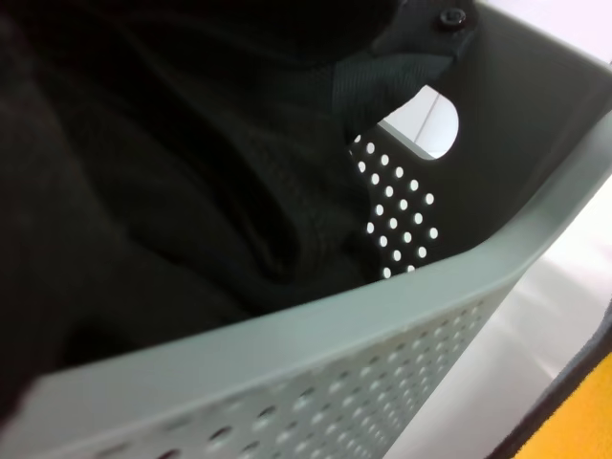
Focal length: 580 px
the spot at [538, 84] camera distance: 21.2 cm.
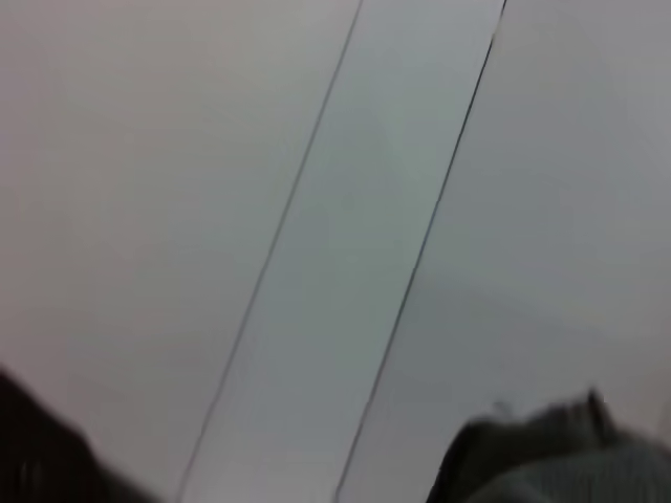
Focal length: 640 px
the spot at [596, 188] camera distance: 91.1 cm.
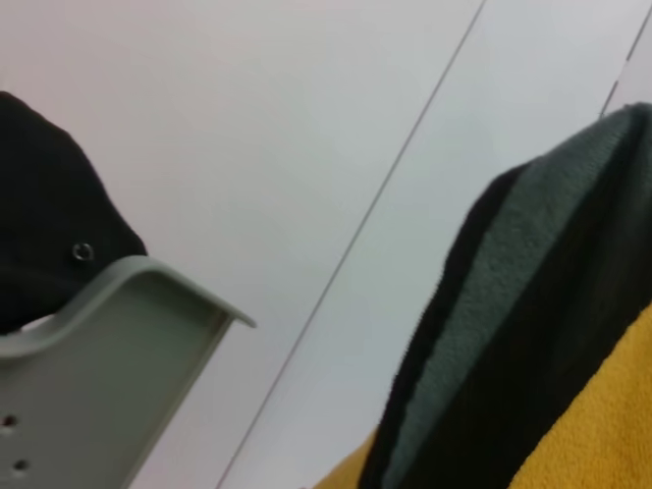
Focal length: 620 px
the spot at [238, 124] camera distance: 52.4 cm.
